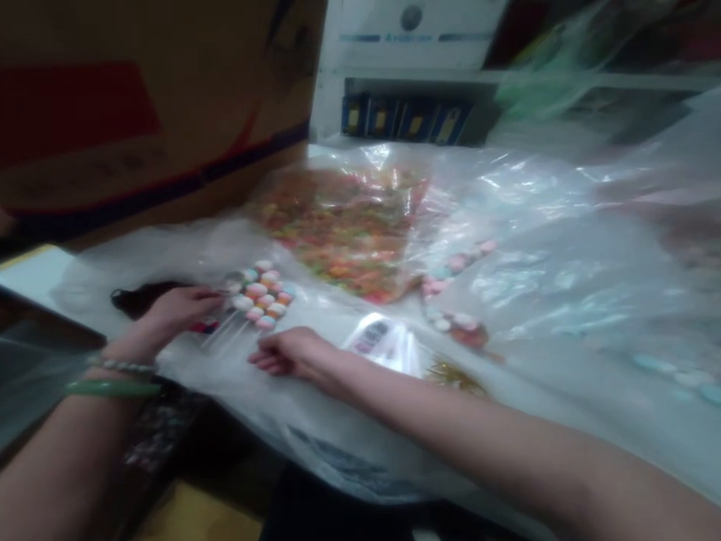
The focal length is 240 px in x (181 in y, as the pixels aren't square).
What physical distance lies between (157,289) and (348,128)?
1250mm

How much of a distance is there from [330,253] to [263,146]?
1.230 feet

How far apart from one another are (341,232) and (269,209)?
0.618ft

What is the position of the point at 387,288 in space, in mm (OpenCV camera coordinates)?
(45, 43, 439)

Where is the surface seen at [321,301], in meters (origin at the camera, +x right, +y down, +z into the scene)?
(-0.070, 0.072, 0.415)

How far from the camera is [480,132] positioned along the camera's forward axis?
41.38 inches

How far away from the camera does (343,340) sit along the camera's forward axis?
14.33 inches

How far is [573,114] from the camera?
840mm

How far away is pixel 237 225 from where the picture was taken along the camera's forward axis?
0.482 meters

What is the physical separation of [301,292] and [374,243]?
0.230m

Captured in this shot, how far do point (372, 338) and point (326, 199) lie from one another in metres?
0.421

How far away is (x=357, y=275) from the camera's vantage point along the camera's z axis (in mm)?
445

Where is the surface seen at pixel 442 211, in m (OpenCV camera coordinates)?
(0.166, -0.161, 0.525)

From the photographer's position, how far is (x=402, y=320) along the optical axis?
0.404 m

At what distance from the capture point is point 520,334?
20.6cm

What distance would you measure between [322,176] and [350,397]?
0.568 metres

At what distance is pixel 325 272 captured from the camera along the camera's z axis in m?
0.446

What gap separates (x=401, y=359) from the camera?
1.174ft
